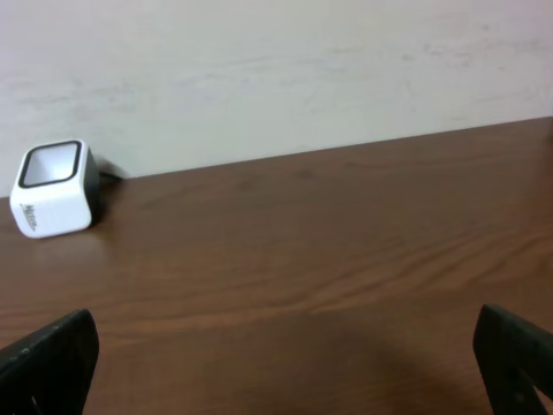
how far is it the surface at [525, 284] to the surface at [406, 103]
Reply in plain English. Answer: Estimated: 368 mm.
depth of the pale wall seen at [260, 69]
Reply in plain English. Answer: 545 mm, roughly.
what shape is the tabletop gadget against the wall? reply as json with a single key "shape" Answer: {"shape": "rounded cube"}
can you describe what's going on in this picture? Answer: a mostly empty dark brown wooden surface runs up against a pale, slightly marked wall. a small white device with a grey panel on top sits at the left by the wall, and the black gripper fingers poke in at the bottom corners.
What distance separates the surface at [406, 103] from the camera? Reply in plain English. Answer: Close to 601 mm.
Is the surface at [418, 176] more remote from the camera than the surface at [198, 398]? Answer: yep
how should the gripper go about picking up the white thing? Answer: grip it gently by its sides, keep off the top panel, and watch for a cable behind it.
